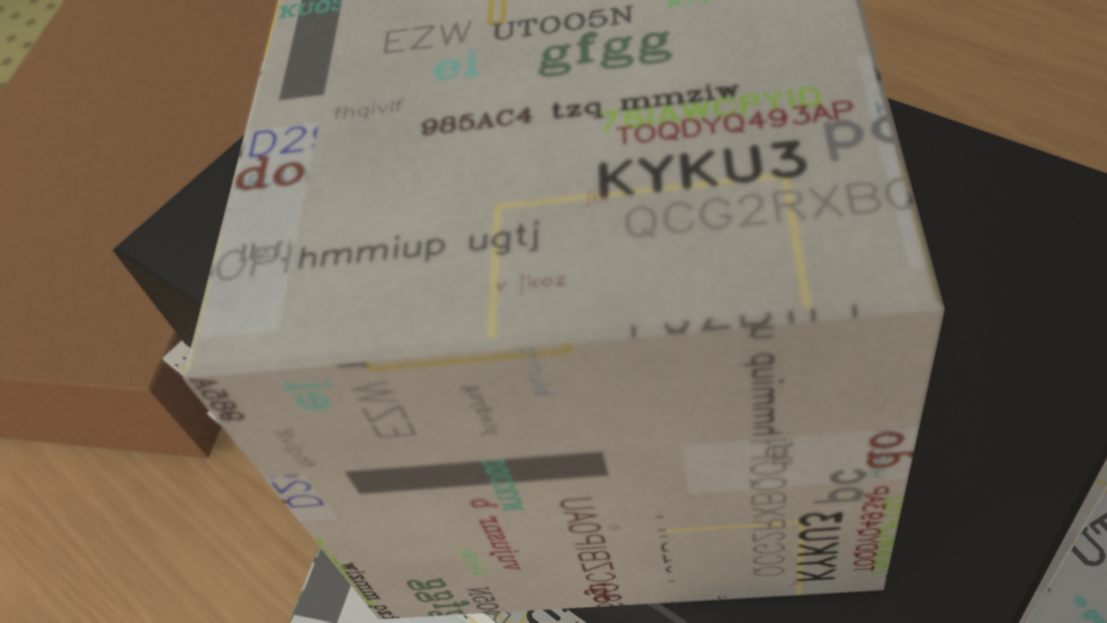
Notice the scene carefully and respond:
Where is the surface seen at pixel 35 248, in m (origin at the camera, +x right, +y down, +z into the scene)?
(-0.164, -0.020, 0.338)

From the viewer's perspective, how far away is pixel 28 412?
0.324 m

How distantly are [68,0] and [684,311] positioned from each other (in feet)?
1.309

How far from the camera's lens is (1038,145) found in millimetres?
351

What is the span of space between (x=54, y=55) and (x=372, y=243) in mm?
345

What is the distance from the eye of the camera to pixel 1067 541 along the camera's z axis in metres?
0.186

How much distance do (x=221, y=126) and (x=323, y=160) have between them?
0.257m

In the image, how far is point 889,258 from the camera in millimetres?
100

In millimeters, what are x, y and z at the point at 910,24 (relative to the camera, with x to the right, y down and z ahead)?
(133, -107, 395)

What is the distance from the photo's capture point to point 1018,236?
0.182 metres

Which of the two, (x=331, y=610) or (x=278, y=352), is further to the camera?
(x=331, y=610)

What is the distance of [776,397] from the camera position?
109 millimetres

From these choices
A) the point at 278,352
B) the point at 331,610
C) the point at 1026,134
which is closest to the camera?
the point at 278,352

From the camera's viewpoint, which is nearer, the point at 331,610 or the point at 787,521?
the point at 787,521

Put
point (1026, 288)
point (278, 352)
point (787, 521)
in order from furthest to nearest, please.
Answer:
1. point (1026, 288)
2. point (787, 521)
3. point (278, 352)

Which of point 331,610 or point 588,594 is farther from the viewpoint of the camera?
point 331,610

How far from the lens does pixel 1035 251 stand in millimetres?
180

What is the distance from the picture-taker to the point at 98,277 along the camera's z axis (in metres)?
0.326

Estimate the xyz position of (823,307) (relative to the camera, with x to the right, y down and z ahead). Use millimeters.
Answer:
(25, 0, 98)

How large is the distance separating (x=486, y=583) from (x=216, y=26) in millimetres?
307

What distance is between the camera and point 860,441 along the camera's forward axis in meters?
0.116

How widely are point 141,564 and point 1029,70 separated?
33.3 centimetres

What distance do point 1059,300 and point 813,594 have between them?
0.066 meters
